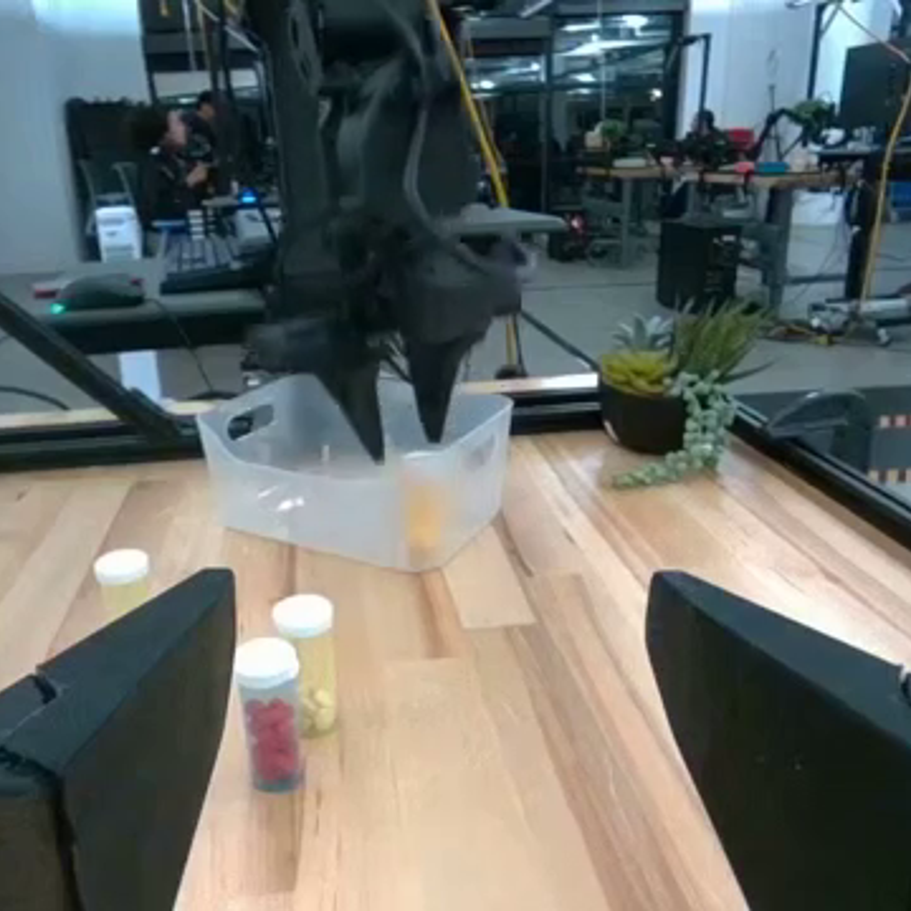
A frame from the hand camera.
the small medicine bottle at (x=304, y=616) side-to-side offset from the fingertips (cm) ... left: 4.2
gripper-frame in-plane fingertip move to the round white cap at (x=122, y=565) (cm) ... left: 13.9, down: 14.2
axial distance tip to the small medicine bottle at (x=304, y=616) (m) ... 0.228
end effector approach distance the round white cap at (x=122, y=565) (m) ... 0.280
